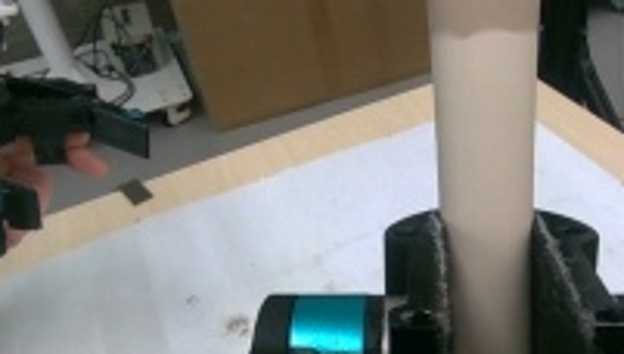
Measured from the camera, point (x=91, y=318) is 54.1 cm away.
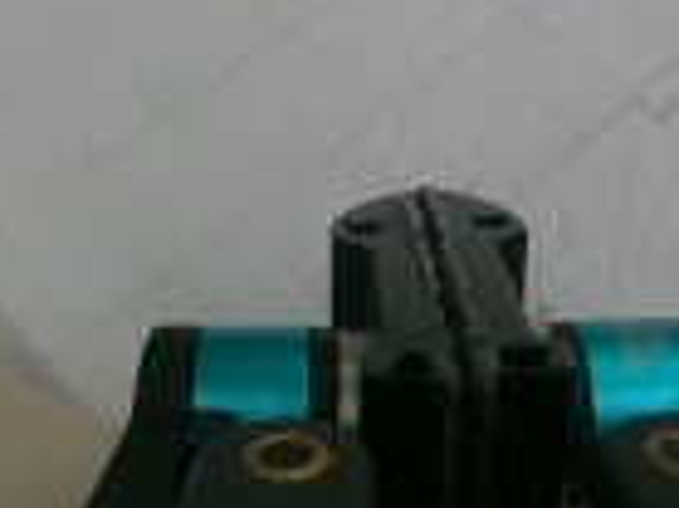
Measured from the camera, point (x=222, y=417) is 7.7 cm away.
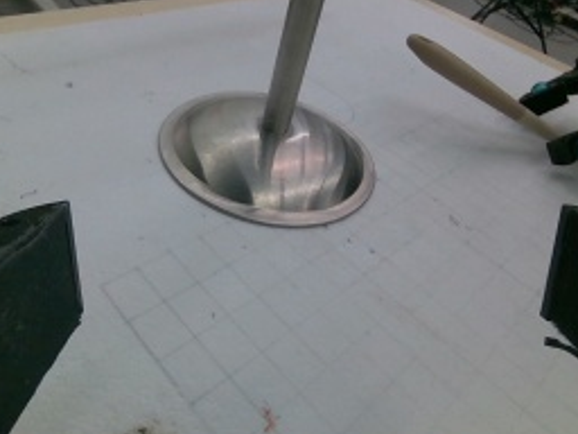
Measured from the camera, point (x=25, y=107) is 31.4 cm away.
